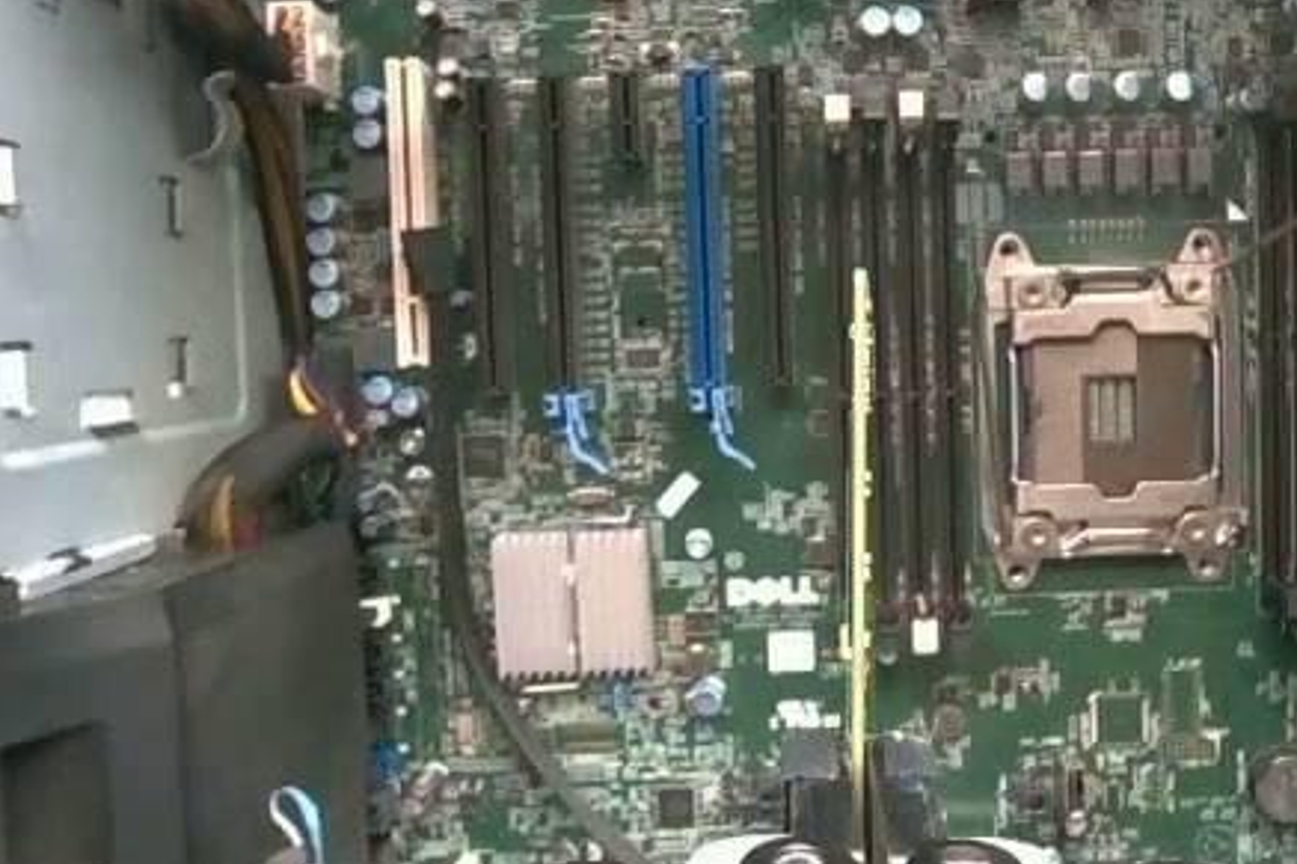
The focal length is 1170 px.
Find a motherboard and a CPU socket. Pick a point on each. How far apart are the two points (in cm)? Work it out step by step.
Motherboard: pixel (933, 304), depth ≈ 33.8 cm
CPU socket: pixel (1111, 399), depth ≈ 34.0 cm
Difference across the image ≈ 5.9 cm
Depth difference = 34.0 − 33.8 = 0.2 cm
Straight-line distance = √(difference across the image² + depth difference²) = √(5.9² + 0.2²) = 5.9 cm
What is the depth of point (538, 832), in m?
0.347
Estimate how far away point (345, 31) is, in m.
0.335
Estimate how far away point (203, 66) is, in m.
0.295
